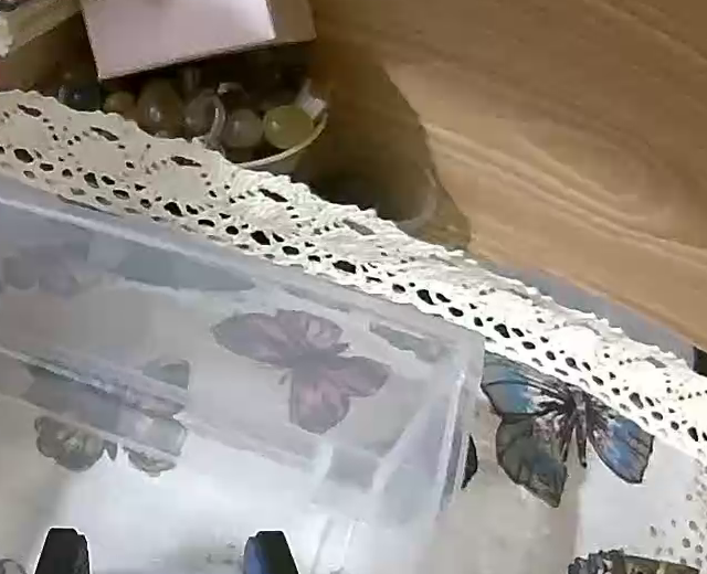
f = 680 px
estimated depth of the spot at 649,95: 11 inches
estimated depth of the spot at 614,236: 12 inches
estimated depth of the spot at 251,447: 8 inches
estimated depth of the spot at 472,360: 6 inches
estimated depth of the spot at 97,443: 8 inches
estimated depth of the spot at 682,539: 9 inches
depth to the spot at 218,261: 6 inches
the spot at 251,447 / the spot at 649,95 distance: 9 inches
